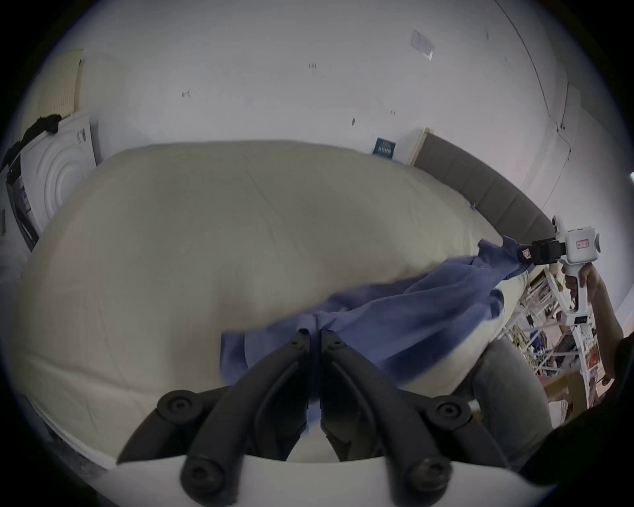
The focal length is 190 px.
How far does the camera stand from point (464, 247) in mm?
510

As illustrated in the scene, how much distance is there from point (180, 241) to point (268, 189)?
25.3 centimetres

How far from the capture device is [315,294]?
0.886ft

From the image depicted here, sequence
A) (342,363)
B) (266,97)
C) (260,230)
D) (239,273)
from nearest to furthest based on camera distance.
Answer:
(342,363)
(239,273)
(260,230)
(266,97)

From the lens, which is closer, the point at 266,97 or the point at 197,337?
the point at 197,337

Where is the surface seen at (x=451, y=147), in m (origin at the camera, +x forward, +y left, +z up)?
(0.889, -0.882, 0.700)

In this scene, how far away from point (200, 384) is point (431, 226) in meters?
0.673

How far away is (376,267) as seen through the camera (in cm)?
33.9

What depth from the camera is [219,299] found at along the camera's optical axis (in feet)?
0.743

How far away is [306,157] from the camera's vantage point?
2.297 ft

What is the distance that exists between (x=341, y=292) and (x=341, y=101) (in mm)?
1114

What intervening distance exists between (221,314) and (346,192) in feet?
1.506

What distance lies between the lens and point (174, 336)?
0.568ft

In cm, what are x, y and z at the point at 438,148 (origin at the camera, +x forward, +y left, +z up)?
(99.1, -83.8, 73.4)

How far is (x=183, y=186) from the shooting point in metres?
0.383

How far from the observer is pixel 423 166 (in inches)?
44.54

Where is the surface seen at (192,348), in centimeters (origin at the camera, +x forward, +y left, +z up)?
(17.2, 14.9, -11.2)

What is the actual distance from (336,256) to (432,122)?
1.537 metres

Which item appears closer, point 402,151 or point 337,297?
point 337,297

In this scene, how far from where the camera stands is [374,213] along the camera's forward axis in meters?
0.483

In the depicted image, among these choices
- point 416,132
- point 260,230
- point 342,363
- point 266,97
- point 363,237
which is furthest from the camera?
point 416,132

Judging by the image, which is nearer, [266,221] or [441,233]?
[266,221]

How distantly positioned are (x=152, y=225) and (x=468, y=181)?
140.8 centimetres
